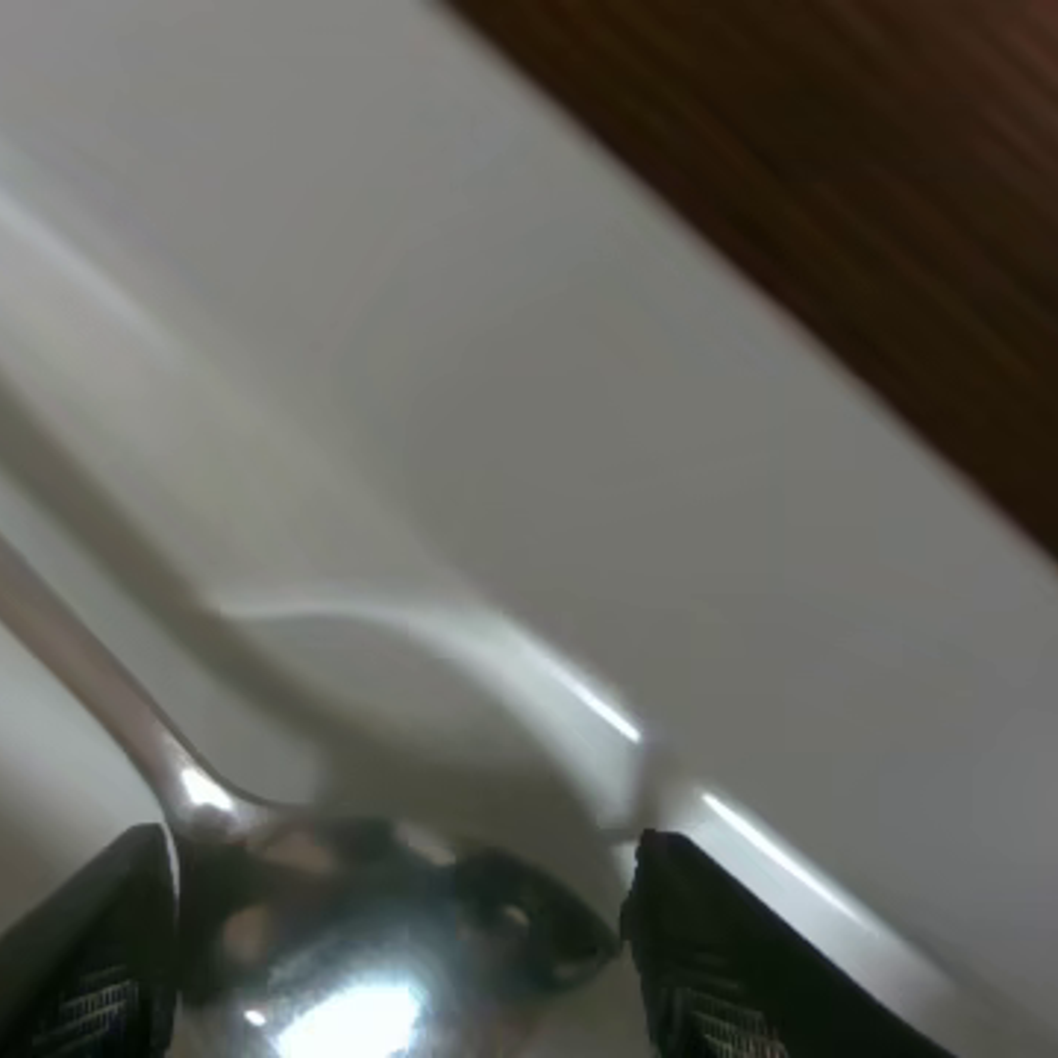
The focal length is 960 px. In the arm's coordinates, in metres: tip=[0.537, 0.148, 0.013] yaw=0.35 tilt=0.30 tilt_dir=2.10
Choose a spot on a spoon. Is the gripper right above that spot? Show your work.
Spoon: pixel (365, 912)
Spot straight below the gripper: (401, 846)
Offset right in the picture ≈ -0.004 m
Offset up in the picture ≈ -0.008 m
Picture right, in the arm's axes = (cos(yaw), sin(yaw)) = (cos(0.35), sin(0.35)) = (0.939, 0.343)
Picture up, in the arm's axes = (-sin(yaw), cos(yaw)) = (-0.343, 0.939)
Move = offset right × picture right + offset up × picture up = -0.004 × (0.939, 0.343) + (-0.008) × (-0.343, 0.939) = (-0.001, -0.009) m
Goal = tip + move = (0.537, 0.148) + (-0.001, -0.009) = (0.536, 0.139) m
Distance to move = √((-0.001)² + (-0.009)²) = 0.009 m
Lined up (within 0.02 m)? 0.009 < 0.02, so yes
